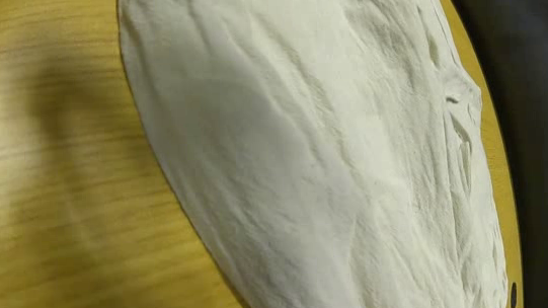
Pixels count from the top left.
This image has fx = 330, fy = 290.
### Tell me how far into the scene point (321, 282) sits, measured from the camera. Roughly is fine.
That's 104 mm.

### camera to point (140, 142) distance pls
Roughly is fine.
Roughly 101 mm from the viewpoint.

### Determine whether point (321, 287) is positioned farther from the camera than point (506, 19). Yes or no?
no

